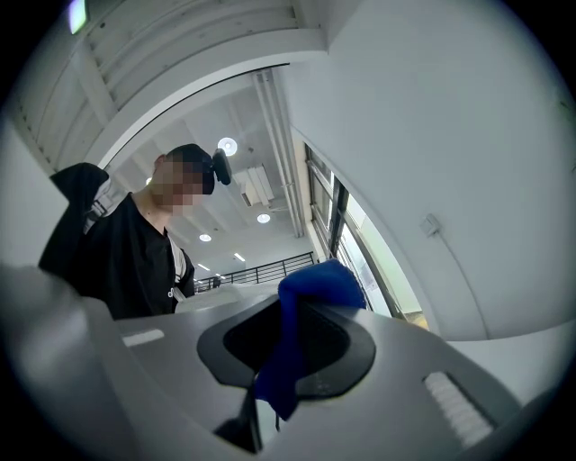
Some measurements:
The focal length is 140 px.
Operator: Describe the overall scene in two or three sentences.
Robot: This is a wide, low-angle view inside a bright room with white walls, round ceiling lights and tall windows along one side. A person in dark clothing and a cap, with their face blurred out, stands on the left. In the foreground, a grey device with a dark centre has a piece of blue material at its middle.
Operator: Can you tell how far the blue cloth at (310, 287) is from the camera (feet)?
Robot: 0.3 ft
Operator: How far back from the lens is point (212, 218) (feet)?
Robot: 15.8 ft
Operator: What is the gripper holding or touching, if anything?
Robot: It appears to be holding or touching a piece of soft, blue, cloth-like material.
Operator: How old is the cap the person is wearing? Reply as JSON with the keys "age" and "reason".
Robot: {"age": null, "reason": "The cap's age can't be told from a photo."}
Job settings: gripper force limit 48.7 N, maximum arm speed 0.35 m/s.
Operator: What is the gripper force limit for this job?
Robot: The gripper force limit is 48.7 N.
